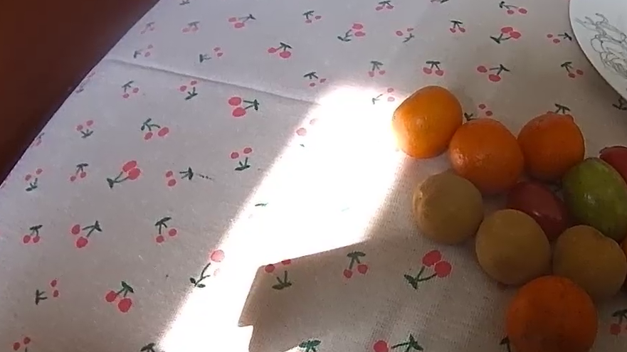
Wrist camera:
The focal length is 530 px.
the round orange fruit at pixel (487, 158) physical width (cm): 3.1
